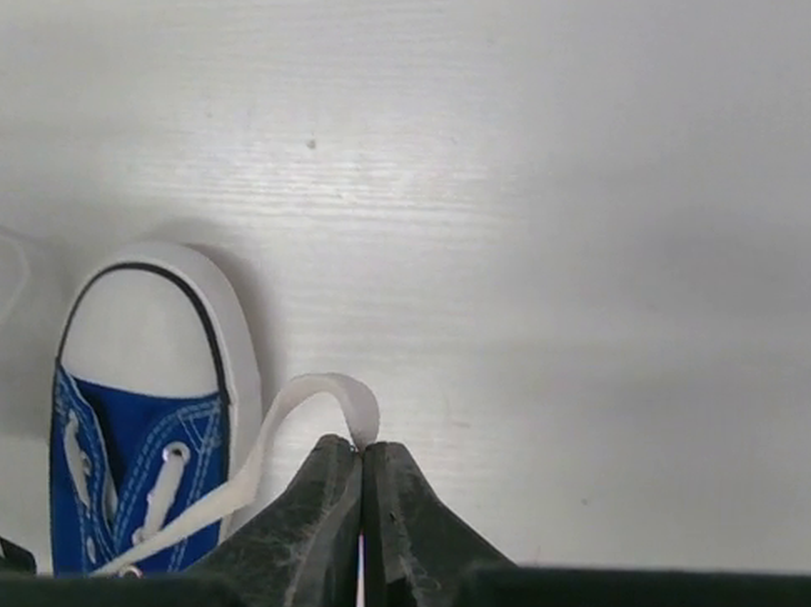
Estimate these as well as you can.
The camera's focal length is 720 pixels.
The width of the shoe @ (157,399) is eight centimetres.
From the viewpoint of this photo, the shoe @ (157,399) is twenty-seven centimetres away.
